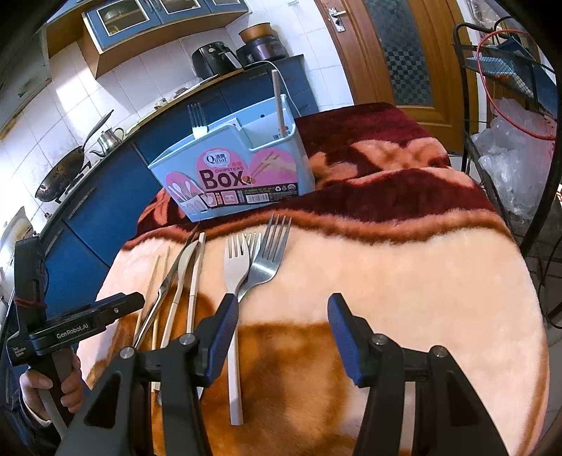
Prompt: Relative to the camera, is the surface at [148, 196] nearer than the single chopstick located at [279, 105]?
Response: No

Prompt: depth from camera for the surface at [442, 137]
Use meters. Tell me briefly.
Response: The camera is 0.947 m from the surface at [442, 137].

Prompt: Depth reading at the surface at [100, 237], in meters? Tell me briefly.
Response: About 0.577 m from the camera.

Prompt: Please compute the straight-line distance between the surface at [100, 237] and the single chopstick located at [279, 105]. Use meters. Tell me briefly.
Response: Estimated: 0.782 m.

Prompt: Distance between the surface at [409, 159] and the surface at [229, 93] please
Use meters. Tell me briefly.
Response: It's about 0.950 m.

